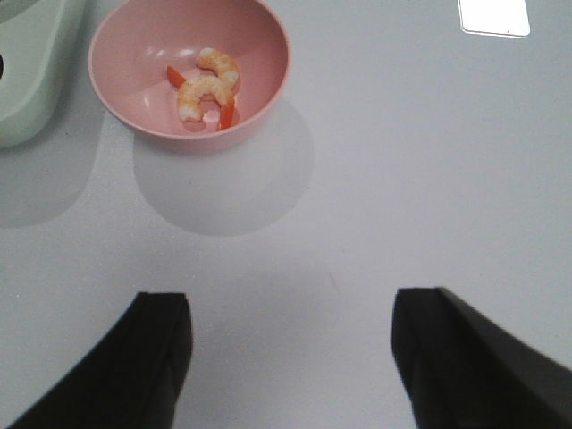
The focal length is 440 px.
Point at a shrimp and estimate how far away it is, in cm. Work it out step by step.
Position in the image: (213, 60)
Endpoints: (200, 51), (238, 78)
Span in the image = sqrt((238 - 200)^2 + (78 - 51)^2) = 47 px
Physical span ≈ 3.8 cm
Distance = focal length * physical span / span in the image = 440 * 3.8 / 47 = 35.6 cm
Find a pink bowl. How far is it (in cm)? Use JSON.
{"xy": [146, 36], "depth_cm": 33.0}
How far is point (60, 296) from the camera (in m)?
0.290
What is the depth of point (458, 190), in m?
0.338
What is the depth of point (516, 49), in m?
0.397
